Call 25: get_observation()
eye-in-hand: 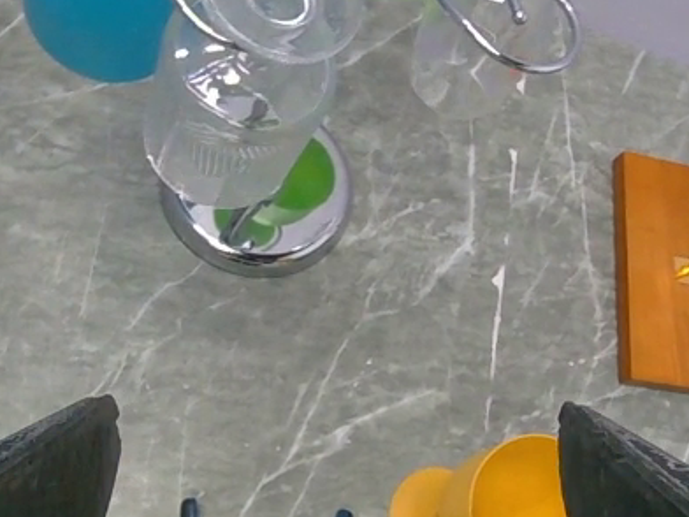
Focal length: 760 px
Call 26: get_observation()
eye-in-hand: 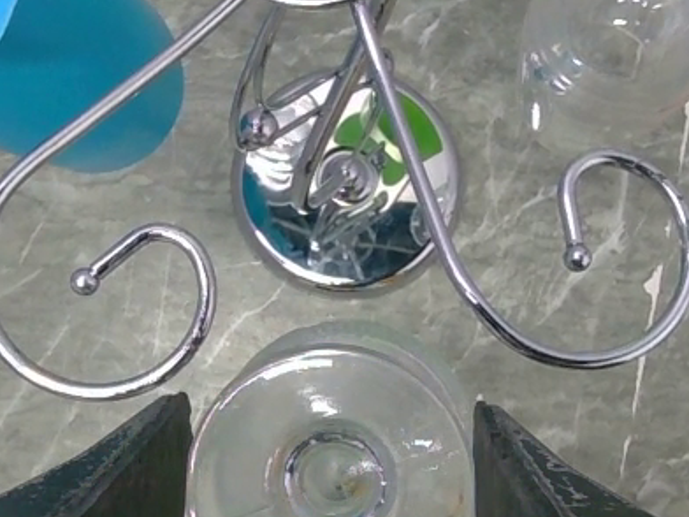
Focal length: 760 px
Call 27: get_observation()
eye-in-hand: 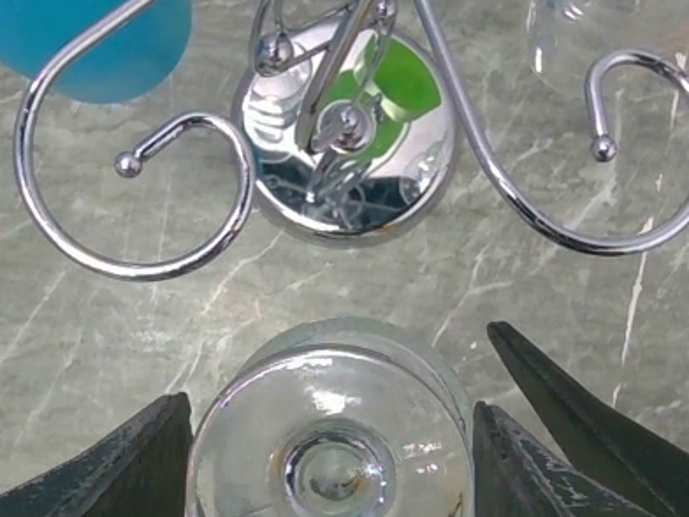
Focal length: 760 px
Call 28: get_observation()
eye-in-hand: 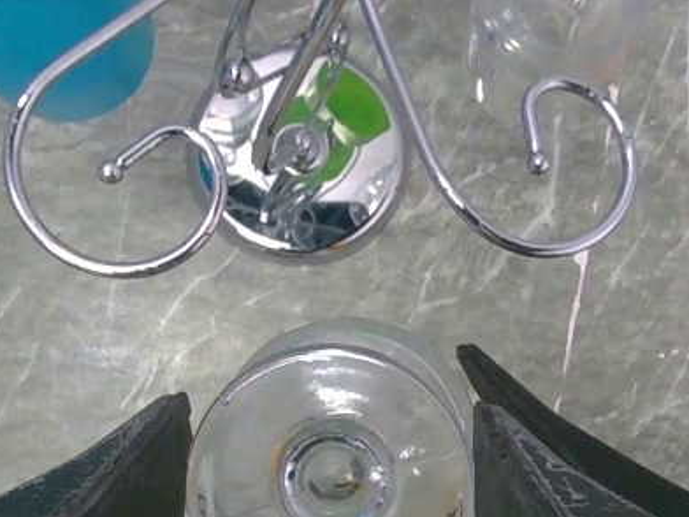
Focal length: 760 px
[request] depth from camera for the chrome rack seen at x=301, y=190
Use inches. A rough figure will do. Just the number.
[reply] 20
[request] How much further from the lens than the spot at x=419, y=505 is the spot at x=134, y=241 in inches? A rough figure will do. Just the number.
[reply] 15
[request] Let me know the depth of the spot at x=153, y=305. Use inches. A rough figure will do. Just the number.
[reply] 20
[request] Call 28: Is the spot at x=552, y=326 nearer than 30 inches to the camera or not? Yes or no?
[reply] Yes.
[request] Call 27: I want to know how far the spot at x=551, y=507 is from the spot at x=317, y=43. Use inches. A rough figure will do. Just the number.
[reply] 17
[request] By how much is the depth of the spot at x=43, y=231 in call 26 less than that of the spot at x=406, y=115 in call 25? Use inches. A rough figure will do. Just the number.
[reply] 6
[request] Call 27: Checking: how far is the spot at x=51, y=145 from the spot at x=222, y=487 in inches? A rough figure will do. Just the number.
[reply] 16
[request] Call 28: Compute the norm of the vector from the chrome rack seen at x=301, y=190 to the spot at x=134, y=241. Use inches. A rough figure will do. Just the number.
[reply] 5
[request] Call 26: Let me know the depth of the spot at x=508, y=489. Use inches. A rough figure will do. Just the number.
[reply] 4
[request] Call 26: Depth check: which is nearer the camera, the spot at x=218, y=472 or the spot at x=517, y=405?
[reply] spot at x=218, y=472
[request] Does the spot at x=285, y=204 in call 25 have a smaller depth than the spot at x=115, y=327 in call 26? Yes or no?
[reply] No.
